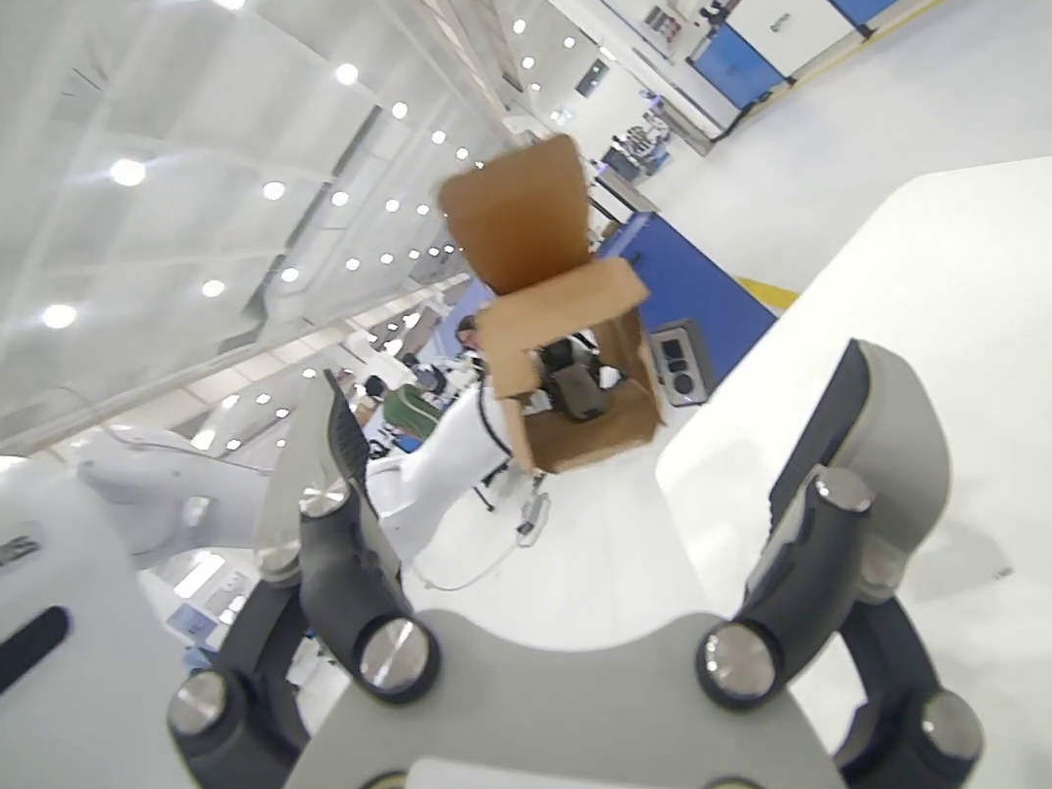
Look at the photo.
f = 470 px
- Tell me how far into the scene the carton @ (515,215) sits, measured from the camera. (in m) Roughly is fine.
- It's roughly 0.24m from the lens.
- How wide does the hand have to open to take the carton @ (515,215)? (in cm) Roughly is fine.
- roughly 8cm
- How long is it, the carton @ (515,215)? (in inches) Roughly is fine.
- I'd say 6in.
